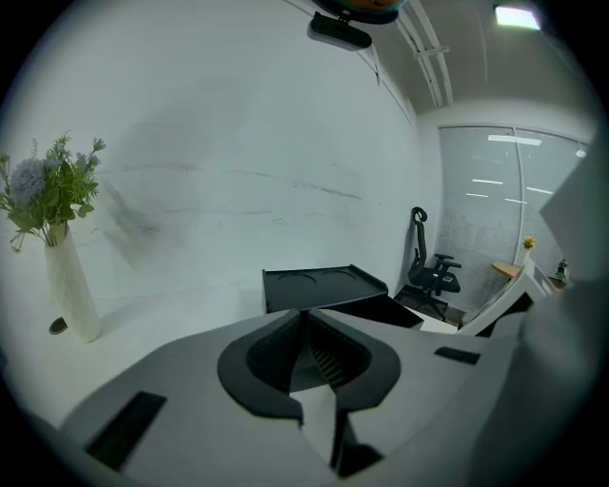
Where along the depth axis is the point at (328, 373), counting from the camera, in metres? 0.079
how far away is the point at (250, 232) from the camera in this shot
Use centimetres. 37.4
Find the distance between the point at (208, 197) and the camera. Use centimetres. 29.3
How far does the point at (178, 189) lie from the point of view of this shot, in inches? 9.7
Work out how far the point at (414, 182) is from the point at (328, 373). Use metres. 1.938
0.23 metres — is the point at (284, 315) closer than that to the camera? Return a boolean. true
